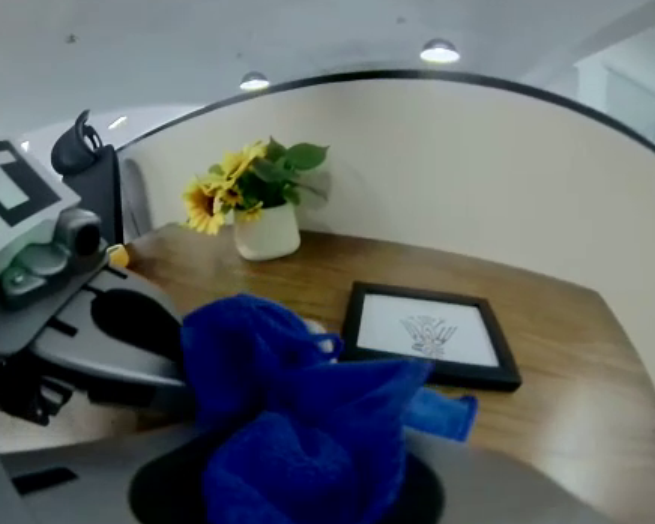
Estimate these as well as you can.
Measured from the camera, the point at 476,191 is 12.6 inches away.
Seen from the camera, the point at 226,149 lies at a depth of 17.2 inches.
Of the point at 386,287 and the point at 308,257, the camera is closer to the point at 386,287.
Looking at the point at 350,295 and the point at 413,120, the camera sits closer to the point at 350,295.
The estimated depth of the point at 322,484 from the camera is 2.2 inches.
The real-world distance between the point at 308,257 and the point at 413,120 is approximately 10.3 inches.
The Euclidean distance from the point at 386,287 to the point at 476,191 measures 8.7 inches.
